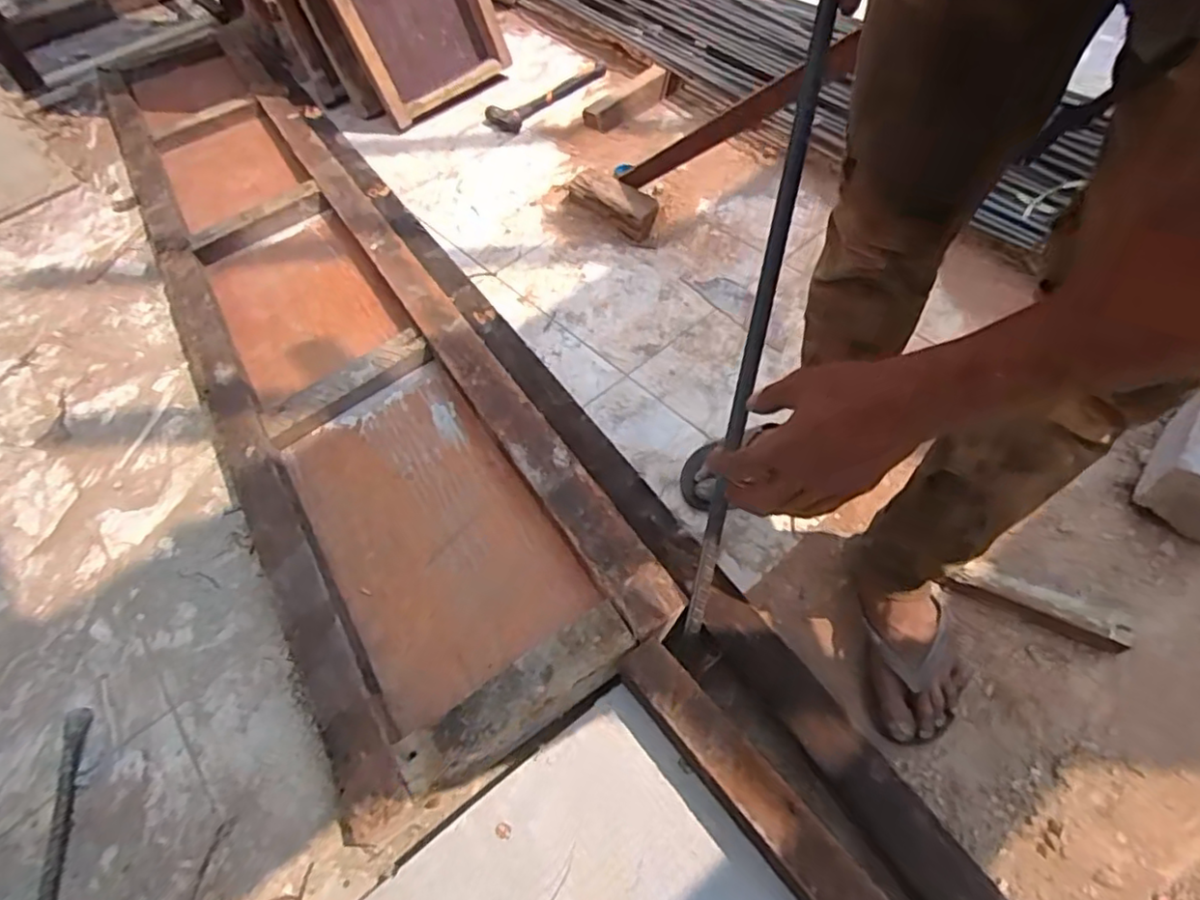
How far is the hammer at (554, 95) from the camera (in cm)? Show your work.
Edges: (484, 120), (606, 73)
Physical size across the view ≈ 34.2 cm
Size in pixels = √((606 − 484)² + (120 − 73)²) = 131 px
Focal length ≈ 630 px
Distance = focal length × physical size / size in pixels = 630 × 34.2 / 131 = 164.5 cm
